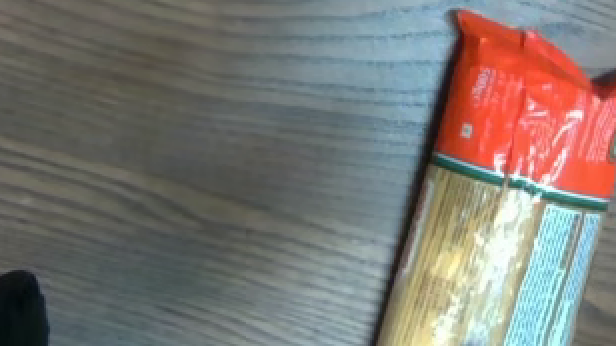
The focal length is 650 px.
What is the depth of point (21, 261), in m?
0.282
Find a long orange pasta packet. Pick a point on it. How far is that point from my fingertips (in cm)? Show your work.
Where the fingertips would meet: pixel (369, 310), depth ≈ 9.5 cm
Long orange pasta packet: pixel (523, 171), depth ≈ 27.2 cm
Forward = object depth - fingertip depth = 27.2 - 9.5 = 17.7 cm
Right of the fingertips ≈ 6.2 cm
Down from the fingertips ≈ 0.4 cm
Total distance = √(forward² + right² + down²) = √(17.7² + 6.2² + 0.4²) = 18.8 cm
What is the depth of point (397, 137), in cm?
30.3
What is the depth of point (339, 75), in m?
0.299
